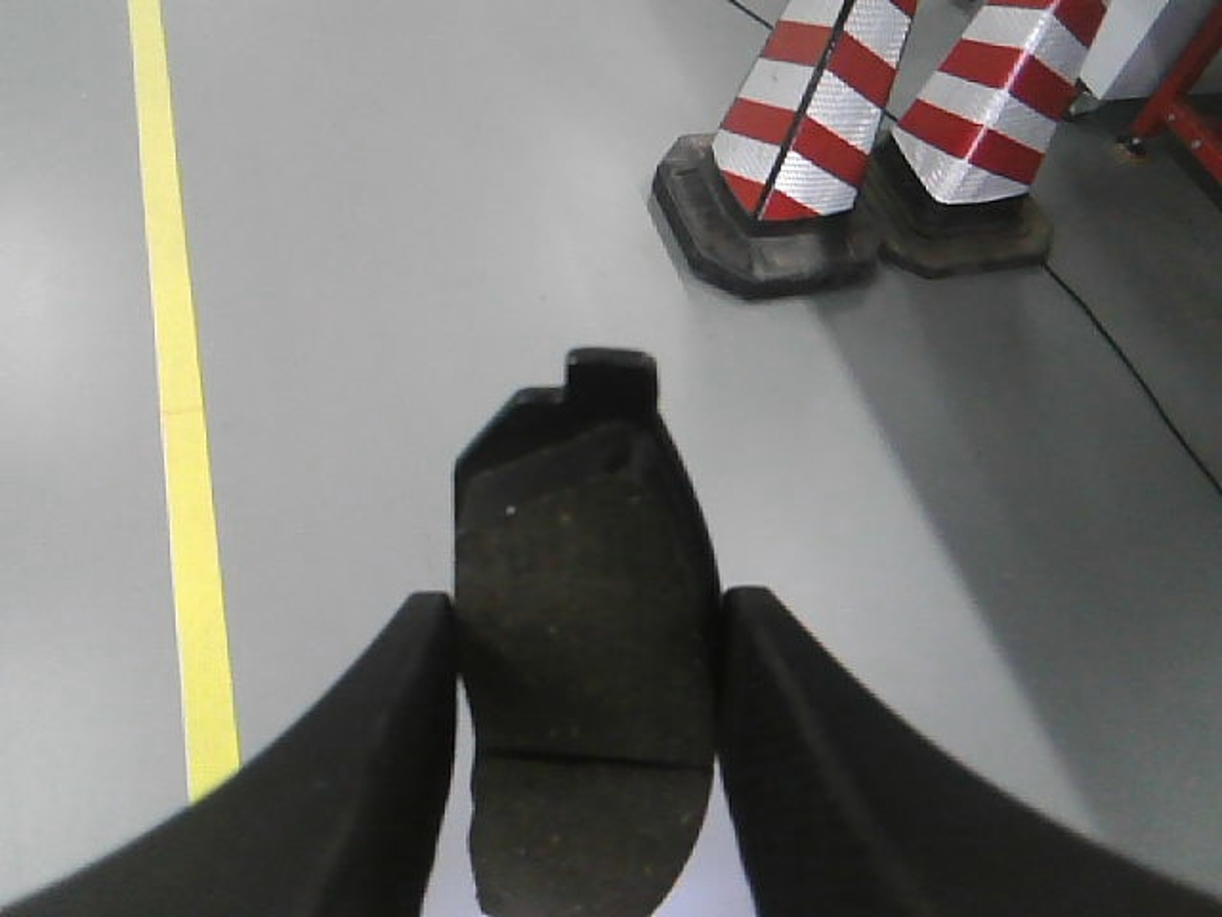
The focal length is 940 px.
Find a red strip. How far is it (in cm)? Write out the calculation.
Position in the image: (961, 138)
Endpoints: (907, 115), (1037, 171)
Apparent span = √((1037 − 907)² + (171 − 115)²) = 142 px
Actual span ≈ 24.7 cm
Distance from the camera = focal length × actual span ÷ apparent span = 940 × 24.7 ÷ 142 = 163.5 cm
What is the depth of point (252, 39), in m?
1.78
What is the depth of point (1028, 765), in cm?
121.0
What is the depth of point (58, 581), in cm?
114.1
